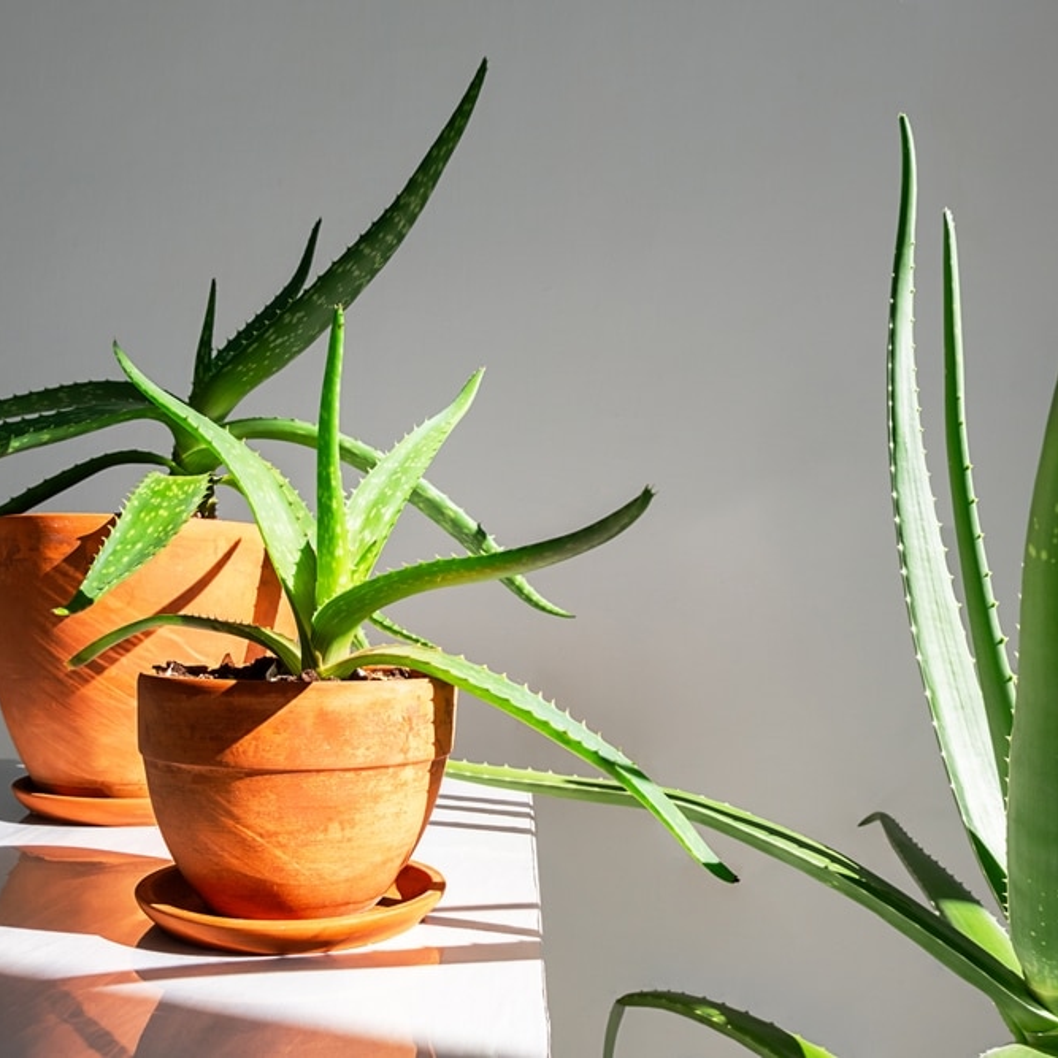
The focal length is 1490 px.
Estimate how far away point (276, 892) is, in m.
0.648
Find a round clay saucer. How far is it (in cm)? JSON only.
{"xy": [289, 933], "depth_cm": 64.5}
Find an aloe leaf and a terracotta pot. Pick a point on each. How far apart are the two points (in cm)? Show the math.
Aloe leaf: pixel (1054, 622), depth ≈ 48.7 cm
Terracotta pot: pixel (294, 785), depth ≈ 63.3 cm
Difference across the image ≈ 28.0 cm
Depth difference = 63.3 − 48.7 = 14.6 cm
Straight-line distance = √(difference across the image² + depth difference²) = √(28.0² + 14.6²) = 31.6 cm
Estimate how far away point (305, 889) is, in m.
0.648
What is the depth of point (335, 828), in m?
0.641
